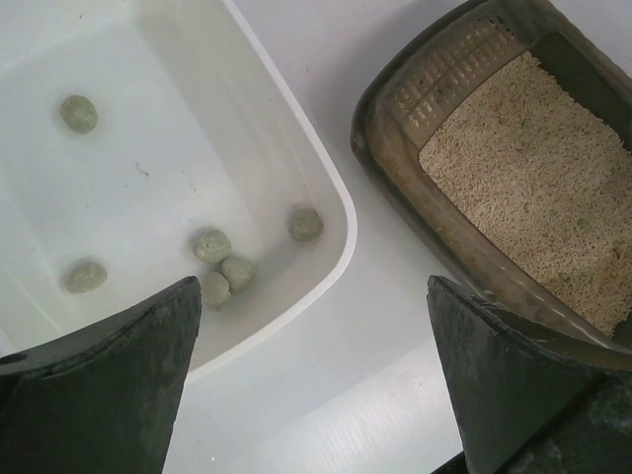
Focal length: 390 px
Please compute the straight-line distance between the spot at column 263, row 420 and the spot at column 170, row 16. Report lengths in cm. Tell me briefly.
Roughly 40.8 centimetres in a straight line.
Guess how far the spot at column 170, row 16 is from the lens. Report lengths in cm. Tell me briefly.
38.5 centimetres, roughly.
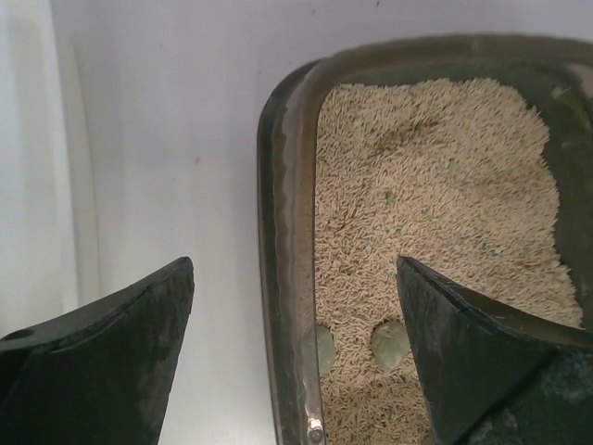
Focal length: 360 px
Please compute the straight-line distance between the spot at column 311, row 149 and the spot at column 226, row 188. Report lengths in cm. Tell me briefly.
Roughly 11.9 centimetres in a straight line.
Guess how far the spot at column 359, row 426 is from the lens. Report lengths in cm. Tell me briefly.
27.4 centimetres, roughly.
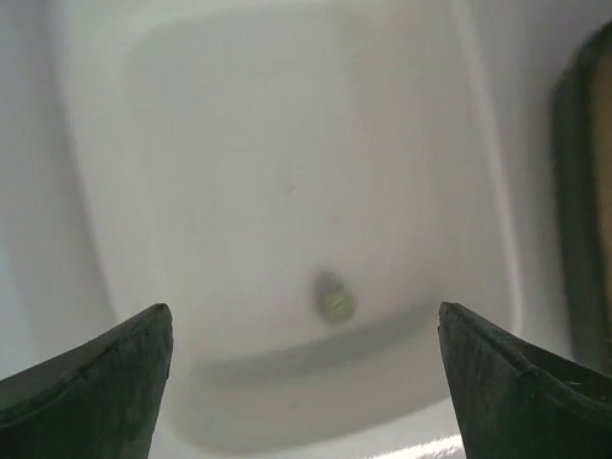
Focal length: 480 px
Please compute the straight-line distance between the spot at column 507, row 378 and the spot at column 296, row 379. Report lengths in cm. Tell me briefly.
Roughly 31.2 centimetres in a straight line.
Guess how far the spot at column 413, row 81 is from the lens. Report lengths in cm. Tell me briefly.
40.9 centimetres, roughly.
